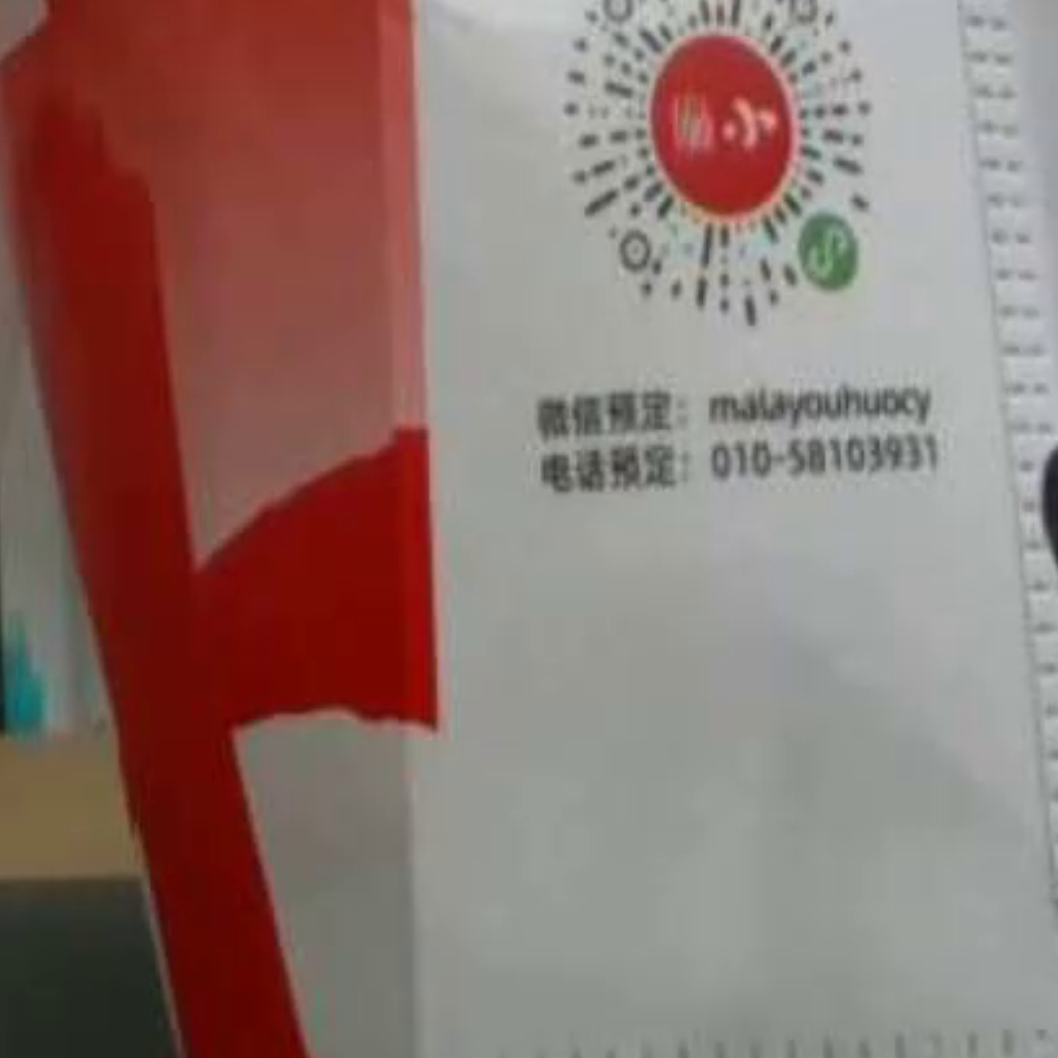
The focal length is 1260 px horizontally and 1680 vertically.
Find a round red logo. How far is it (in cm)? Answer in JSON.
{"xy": [723, 112], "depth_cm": 19.3}
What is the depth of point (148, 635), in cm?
22.3
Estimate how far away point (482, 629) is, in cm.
18.6
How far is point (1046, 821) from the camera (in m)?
0.185
